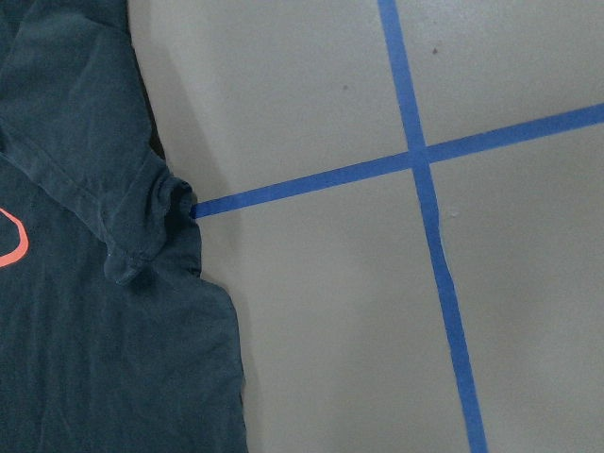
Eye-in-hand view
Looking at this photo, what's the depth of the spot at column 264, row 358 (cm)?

28.7

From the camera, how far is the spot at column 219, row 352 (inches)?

11.4

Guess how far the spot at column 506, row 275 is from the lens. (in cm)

24.5

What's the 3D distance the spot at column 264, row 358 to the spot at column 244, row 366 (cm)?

1.6

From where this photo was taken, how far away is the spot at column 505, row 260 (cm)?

24.5

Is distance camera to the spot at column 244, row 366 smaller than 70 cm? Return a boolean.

True

